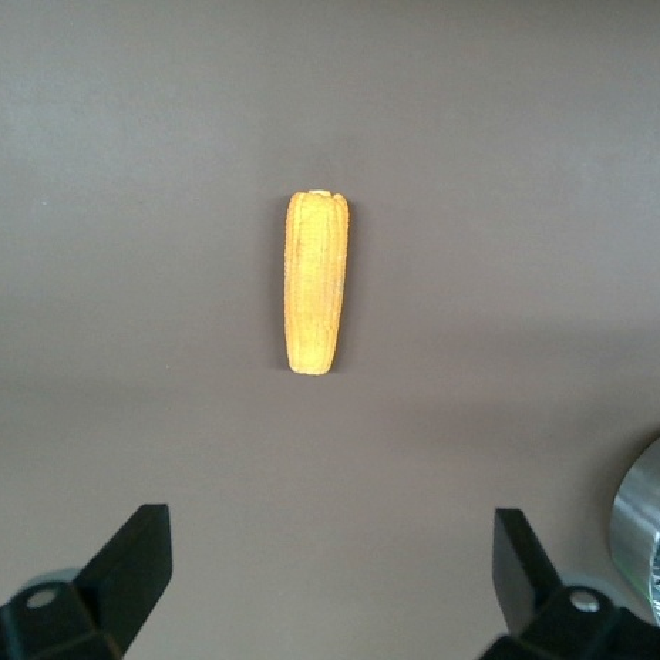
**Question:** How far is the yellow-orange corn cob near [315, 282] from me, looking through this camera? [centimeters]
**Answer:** 44.6

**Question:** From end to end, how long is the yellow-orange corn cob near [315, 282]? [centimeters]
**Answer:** 15.5

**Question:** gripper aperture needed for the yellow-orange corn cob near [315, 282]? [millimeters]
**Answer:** 50

